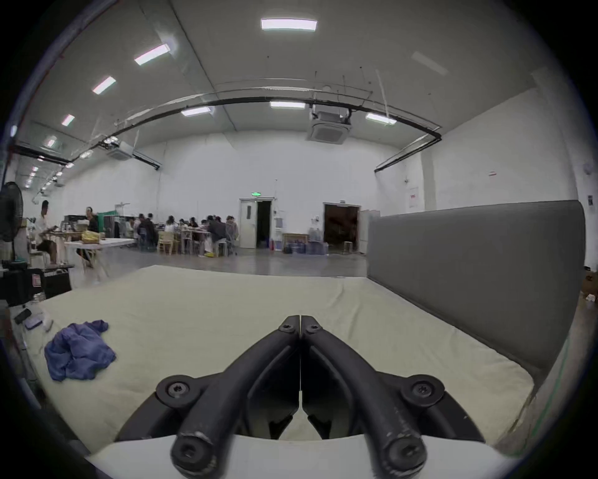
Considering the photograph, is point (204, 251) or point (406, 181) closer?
point (204, 251)

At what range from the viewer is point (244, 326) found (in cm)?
60.2

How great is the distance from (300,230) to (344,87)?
5.503 metres

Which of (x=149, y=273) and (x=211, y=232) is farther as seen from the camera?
(x=211, y=232)

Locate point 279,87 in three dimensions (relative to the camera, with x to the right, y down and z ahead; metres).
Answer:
(-0.429, -3.433, 3.030)

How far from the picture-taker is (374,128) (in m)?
6.102

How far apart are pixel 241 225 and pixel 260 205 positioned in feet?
3.777

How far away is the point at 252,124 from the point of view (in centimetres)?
638.7

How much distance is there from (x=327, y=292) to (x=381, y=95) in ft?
19.991

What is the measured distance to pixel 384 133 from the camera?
631.6 centimetres

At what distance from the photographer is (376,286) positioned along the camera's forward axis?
1162mm

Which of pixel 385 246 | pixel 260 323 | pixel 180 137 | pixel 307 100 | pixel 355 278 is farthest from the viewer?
pixel 180 137

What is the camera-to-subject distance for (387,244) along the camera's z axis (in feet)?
3.696

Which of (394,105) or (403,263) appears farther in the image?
(394,105)

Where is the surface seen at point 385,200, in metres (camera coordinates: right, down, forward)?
(3.976, -1.765, 7.358)

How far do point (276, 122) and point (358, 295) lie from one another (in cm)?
762.2

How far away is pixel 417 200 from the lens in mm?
6556

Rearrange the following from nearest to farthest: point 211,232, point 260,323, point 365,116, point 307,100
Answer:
point 260,323
point 307,100
point 211,232
point 365,116

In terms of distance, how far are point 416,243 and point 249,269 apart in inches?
138.33

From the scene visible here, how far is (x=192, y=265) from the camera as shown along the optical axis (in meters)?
3.611

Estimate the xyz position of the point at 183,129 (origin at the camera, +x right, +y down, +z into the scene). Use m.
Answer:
(-5.256, -5.029, 5.918)

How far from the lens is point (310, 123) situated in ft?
11.513

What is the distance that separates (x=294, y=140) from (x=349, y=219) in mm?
4269
